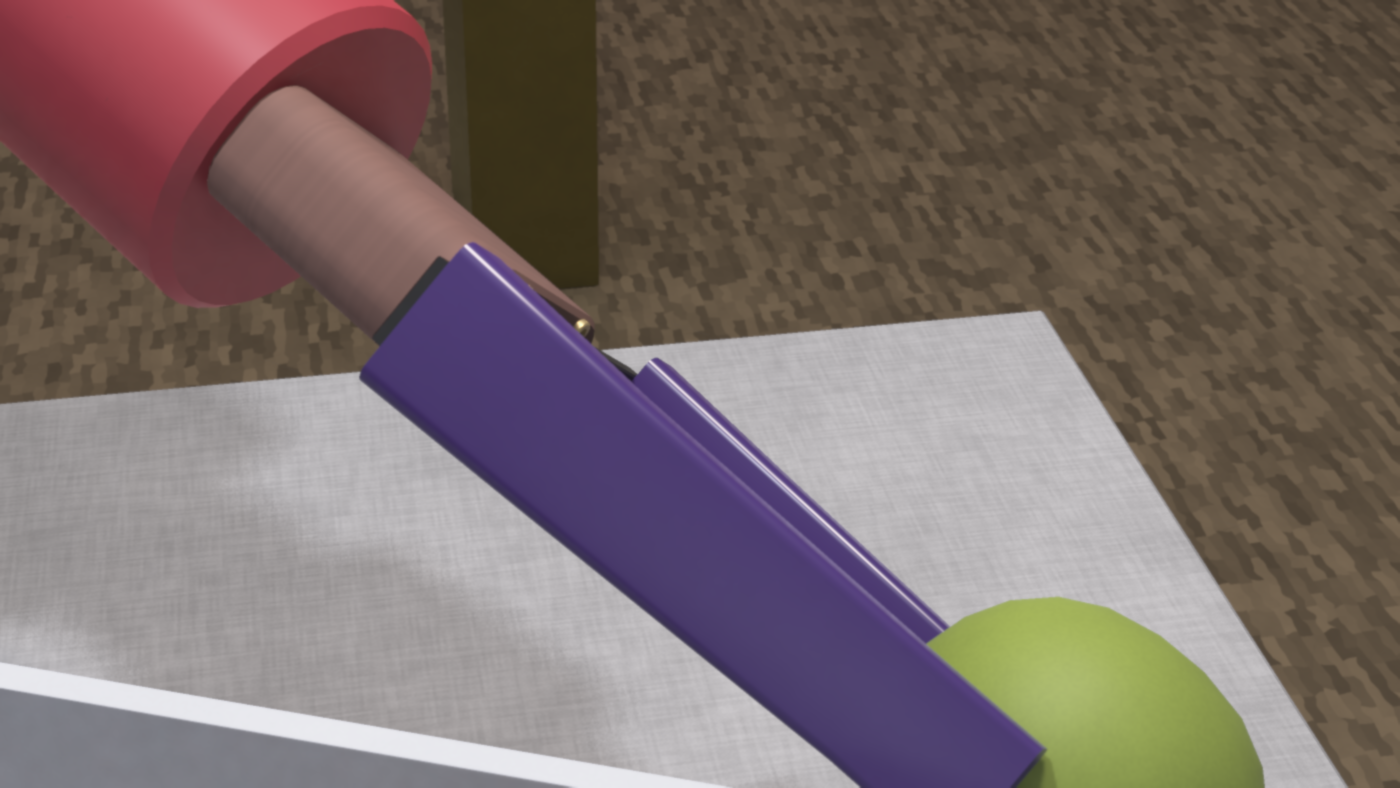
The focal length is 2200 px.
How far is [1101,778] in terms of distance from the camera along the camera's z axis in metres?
0.343

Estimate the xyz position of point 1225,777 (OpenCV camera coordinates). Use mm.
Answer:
(84, 61, 351)

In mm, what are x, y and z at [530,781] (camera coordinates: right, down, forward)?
(-24, 56, 316)

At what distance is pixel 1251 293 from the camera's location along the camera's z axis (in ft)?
7.176

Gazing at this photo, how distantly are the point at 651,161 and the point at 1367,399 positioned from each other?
32.07 inches

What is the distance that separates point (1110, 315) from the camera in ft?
7.043

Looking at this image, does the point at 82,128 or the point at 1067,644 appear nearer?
the point at 1067,644

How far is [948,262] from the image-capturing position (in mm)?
2231

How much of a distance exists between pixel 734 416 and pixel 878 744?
369mm

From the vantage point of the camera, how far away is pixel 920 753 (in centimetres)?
33.9

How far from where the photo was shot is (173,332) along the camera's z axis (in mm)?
2092

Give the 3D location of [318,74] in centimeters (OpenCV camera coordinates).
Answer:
(-7.2, -6.0, 41.2)

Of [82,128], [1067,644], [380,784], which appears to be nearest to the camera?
[380,784]

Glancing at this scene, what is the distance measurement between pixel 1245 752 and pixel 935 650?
0.053 meters

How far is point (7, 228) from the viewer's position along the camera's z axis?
7.413 feet

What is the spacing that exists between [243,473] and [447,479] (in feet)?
0.206

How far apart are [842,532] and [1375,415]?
1.674m

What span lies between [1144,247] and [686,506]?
1982 mm

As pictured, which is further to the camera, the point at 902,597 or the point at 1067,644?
the point at 902,597

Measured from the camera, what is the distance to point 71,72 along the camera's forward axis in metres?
0.409

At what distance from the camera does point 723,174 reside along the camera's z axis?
2.387 metres

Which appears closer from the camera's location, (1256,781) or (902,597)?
(1256,781)

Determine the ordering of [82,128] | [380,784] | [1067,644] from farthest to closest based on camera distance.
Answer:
[82,128] → [1067,644] → [380,784]
